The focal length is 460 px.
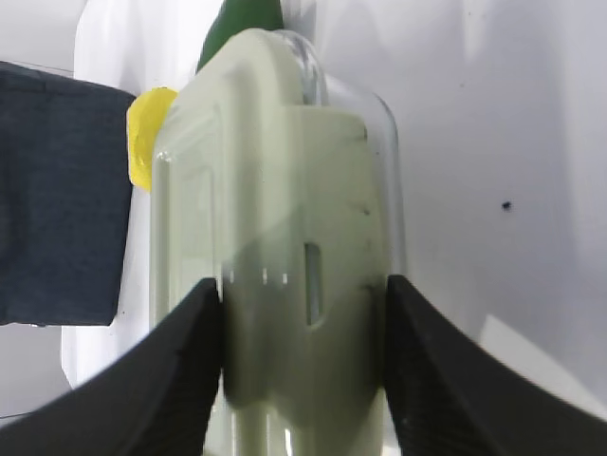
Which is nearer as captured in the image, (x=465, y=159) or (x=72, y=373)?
(x=465, y=159)

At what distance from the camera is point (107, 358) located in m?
0.493

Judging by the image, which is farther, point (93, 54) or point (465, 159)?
point (93, 54)

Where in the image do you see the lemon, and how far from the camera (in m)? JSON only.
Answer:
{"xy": [141, 132], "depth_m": 0.282}

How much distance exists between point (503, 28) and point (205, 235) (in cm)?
9.6

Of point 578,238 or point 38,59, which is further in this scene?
point 38,59

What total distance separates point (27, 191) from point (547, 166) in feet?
1.196

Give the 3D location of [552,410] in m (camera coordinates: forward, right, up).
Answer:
(0.065, 0.034, -0.028)

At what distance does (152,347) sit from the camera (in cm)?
8.4

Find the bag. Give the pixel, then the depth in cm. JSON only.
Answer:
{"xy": [57, 189], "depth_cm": 36.8}

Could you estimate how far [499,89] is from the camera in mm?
123

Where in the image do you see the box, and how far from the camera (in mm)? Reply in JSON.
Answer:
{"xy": [285, 171], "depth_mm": 97}

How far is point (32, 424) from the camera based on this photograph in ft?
0.201

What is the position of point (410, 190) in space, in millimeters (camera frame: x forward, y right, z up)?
(148, 33, 6)

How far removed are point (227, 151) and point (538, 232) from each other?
7.6 centimetres

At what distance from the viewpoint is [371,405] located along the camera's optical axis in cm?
10.5

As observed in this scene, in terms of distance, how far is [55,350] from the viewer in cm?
112.6

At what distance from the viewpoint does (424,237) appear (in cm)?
14.2

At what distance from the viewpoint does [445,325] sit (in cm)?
9.2

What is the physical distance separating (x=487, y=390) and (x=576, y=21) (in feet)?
0.282
